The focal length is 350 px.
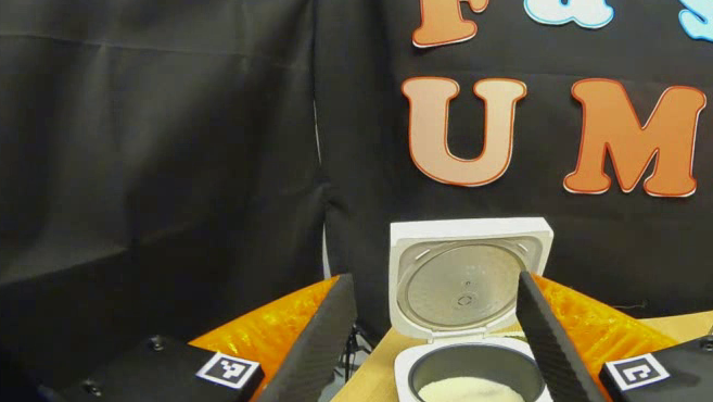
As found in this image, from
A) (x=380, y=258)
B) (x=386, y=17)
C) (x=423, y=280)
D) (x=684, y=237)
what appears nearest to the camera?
(x=423, y=280)

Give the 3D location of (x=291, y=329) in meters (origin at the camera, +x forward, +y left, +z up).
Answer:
(0.119, 0.026, -0.054)

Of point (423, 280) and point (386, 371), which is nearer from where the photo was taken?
point (423, 280)

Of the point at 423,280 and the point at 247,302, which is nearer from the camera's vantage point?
the point at 423,280

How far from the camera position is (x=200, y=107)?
69.3cm

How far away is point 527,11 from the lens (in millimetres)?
659

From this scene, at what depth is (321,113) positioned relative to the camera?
40.29 inches

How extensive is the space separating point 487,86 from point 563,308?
78.7 cm

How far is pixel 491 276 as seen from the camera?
1.551 feet

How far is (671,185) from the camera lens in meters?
0.579

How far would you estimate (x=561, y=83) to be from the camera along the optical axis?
26.30 inches

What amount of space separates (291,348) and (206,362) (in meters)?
0.031

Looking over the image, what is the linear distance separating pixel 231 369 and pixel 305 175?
0.967m

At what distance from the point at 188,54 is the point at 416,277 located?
66.9 centimetres

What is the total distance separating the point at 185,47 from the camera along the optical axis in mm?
623

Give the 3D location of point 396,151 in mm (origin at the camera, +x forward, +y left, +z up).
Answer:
(970, -113, 159)

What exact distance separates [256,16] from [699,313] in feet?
4.917

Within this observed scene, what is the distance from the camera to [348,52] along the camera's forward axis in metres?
0.947

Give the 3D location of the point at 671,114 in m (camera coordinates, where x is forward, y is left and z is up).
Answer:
(0.536, -0.725, 0.196)

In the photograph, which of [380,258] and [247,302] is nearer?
[247,302]

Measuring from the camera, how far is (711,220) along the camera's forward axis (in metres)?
0.531

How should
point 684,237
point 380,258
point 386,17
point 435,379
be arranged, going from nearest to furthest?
point 435,379
point 684,237
point 386,17
point 380,258

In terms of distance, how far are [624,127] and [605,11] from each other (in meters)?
0.342
